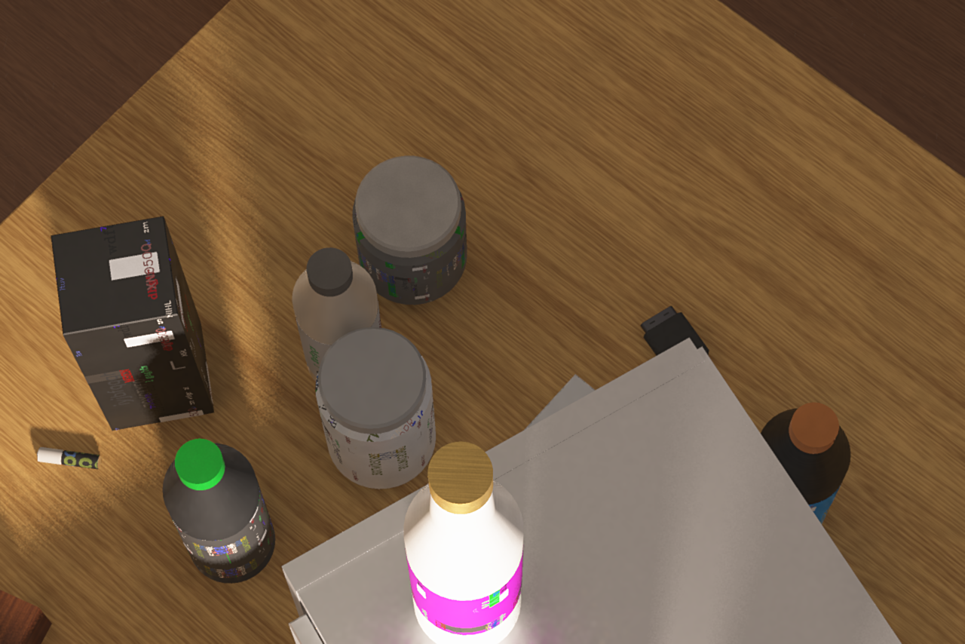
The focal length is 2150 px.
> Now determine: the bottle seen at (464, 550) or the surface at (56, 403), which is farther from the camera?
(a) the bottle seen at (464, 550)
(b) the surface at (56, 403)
b
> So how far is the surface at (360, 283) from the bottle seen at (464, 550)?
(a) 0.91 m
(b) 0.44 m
b
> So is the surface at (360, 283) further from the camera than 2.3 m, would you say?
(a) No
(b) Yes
a
